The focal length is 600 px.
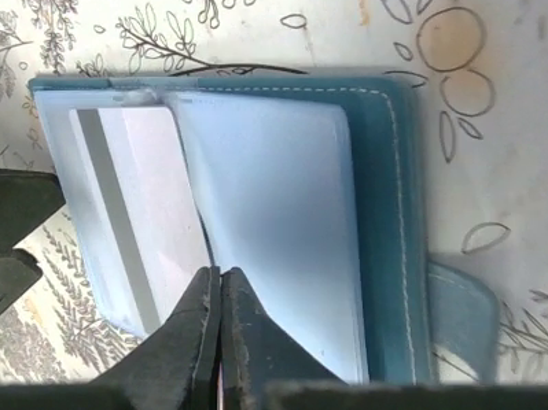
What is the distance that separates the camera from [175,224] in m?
0.18

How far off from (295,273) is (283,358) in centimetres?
6.6

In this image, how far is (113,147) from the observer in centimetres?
18.8

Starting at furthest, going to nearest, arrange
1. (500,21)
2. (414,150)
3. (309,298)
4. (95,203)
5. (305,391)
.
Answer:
(95,203), (309,298), (414,150), (500,21), (305,391)

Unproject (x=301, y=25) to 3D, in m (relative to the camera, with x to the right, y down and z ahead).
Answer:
(0.006, -0.039, 0.128)

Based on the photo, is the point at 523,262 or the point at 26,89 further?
the point at 26,89

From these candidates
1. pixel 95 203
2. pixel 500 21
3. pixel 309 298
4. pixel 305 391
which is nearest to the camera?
pixel 305 391

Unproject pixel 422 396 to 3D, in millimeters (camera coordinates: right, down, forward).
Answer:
(8, 10, 33)

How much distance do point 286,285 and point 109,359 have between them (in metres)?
0.16

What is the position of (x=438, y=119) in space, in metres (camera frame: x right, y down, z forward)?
(0.031, -0.016, 0.116)

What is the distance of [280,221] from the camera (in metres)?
0.15

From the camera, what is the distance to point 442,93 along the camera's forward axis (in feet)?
0.37

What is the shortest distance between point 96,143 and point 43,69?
4.3 centimetres

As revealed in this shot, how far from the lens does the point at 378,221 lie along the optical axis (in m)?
0.13

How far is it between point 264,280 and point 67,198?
0.334ft

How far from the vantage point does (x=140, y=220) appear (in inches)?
7.66

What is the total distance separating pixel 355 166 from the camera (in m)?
0.13

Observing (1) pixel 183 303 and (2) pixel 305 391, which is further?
(1) pixel 183 303

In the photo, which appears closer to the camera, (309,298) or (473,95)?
(473,95)

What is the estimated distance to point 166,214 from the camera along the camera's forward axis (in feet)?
0.60

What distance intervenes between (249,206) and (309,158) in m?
0.03

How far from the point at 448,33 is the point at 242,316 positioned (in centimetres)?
6.2

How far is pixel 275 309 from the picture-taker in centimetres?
16.4
